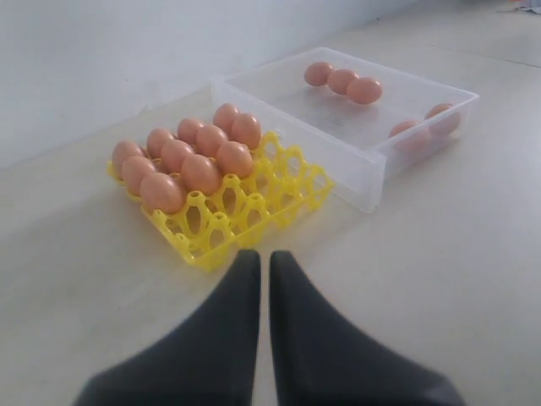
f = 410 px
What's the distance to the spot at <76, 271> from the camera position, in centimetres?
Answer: Roughly 35.9 cm
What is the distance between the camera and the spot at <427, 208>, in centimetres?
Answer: Roughly 39.5 cm
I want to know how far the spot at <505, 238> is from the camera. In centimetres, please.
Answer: Roughly 35.6 cm
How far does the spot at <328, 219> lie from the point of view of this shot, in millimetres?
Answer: Roughly 390 mm
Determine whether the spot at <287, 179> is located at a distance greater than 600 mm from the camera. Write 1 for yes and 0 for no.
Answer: 0
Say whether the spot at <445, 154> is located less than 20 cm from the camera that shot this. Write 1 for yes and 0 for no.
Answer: 0
